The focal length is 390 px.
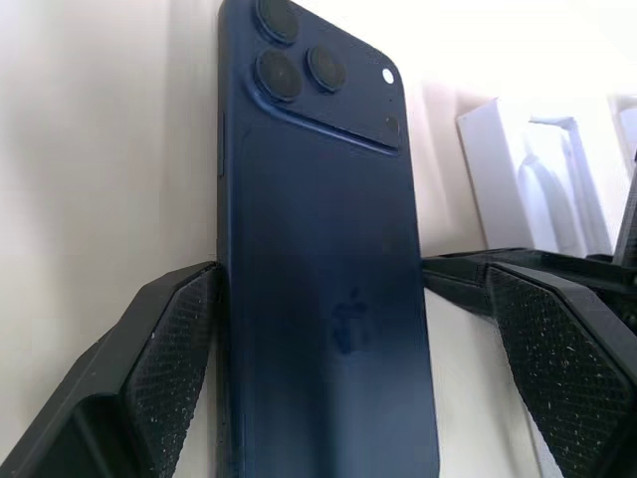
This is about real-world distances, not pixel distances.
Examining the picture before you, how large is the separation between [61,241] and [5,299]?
0.051 feet

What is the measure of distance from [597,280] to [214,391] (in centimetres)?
12.6

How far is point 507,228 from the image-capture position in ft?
0.586

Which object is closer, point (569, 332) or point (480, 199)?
point (569, 332)

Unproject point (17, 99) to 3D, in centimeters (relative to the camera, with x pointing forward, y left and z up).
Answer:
(8.5, 6.7, 3.1)

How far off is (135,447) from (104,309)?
41 mm

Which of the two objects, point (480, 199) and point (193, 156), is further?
point (480, 199)

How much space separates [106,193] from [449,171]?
147 mm

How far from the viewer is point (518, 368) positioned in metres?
0.087

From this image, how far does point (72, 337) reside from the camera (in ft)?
0.276

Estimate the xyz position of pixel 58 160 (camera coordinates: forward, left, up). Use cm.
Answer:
(8.8, 5.9, 1.8)

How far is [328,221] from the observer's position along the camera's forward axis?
0.368 feet

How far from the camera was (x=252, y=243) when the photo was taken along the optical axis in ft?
0.309

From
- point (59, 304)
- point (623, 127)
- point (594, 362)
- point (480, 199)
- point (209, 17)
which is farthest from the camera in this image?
point (623, 127)

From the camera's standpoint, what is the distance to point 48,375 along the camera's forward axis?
8.1 cm

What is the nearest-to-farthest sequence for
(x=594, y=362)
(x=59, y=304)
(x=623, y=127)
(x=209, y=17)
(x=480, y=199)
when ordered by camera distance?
1. (x=594, y=362)
2. (x=59, y=304)
3. (x=209, y=17)
4. (x=480, y=199)
5. (x=623, y=127)

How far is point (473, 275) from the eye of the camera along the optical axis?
13.2 cm

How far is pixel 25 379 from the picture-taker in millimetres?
79

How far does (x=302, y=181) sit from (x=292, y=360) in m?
0.047

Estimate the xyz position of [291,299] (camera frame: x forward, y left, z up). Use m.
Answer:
(0.098, 0.007, -0.015)

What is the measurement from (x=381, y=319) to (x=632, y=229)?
0.327ft

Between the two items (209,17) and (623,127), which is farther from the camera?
(623,127)

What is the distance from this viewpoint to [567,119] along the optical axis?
0.775ft
